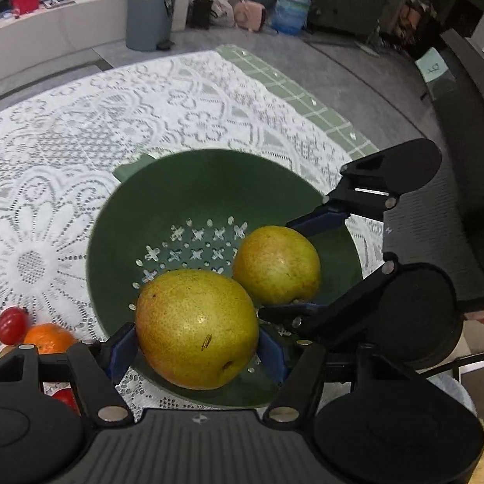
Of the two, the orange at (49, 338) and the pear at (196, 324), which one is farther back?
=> orange
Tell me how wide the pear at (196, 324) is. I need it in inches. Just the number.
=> 2
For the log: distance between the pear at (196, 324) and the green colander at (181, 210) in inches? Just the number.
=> 6
